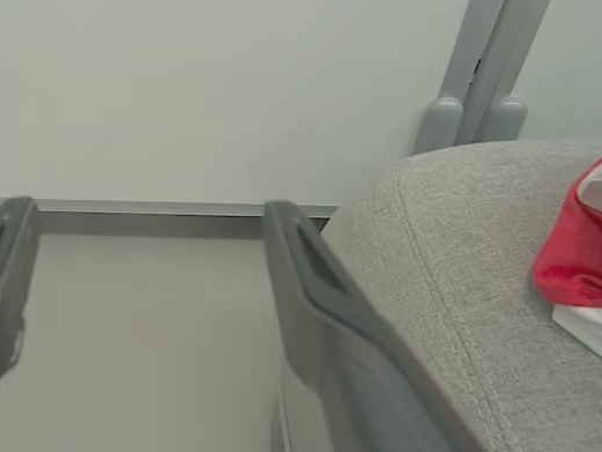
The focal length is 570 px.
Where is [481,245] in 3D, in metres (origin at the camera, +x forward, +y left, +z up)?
(0.327, -0.088, -0.009)

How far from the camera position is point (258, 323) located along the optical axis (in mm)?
680

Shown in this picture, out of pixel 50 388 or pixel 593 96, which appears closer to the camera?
pixel 50 388

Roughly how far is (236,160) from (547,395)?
18.07 inches

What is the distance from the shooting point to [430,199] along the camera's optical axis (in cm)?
36.3

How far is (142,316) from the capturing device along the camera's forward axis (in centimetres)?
65.5

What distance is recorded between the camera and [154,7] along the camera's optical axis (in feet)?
1.730

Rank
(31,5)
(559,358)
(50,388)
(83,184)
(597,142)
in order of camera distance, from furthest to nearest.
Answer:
(83,184) → (50,388) → (31,5) → (597,142) → (559,358)

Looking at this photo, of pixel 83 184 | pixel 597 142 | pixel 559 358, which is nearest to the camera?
pixel 559 358

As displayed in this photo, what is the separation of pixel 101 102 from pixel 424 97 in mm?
350

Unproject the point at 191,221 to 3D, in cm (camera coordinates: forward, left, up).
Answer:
(78.4, 14.8, 0.5)

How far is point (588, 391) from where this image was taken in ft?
0.863

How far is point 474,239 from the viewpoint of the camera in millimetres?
331

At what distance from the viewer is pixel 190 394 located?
1.956ft

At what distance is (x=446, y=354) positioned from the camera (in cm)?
29.3

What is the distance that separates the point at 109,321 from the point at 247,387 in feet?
0.562

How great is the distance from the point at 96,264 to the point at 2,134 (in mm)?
208

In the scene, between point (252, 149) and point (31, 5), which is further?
point (252, 149)

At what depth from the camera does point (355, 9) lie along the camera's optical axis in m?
0.574

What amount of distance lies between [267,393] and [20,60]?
0.436 metres

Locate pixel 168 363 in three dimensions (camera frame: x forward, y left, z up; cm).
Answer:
(61.6, 14.1, -15.1)

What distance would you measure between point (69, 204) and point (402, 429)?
0.666 metres
